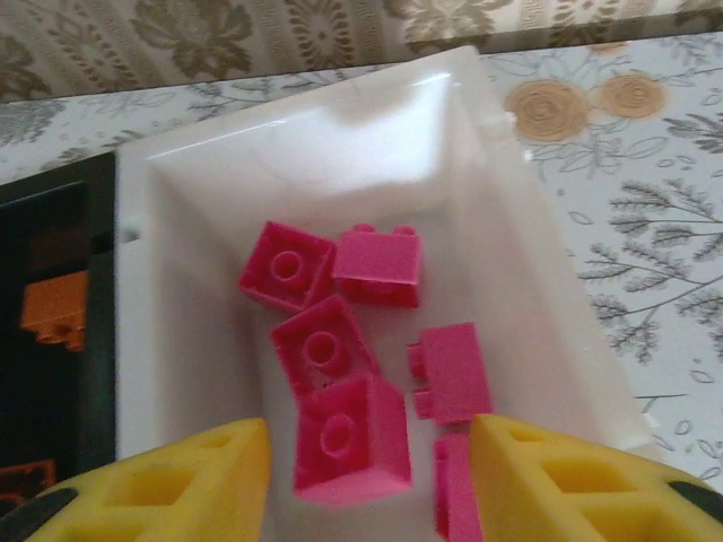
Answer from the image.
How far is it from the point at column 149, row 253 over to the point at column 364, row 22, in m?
Best guess: 0.18 m.
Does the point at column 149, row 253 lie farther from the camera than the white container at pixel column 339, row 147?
no
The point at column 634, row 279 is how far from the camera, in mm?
It's roughly 181 mm from the lens.
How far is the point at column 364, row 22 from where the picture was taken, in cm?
24 cm or so.
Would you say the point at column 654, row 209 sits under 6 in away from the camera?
no
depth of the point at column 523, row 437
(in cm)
Roughly 8 cm.
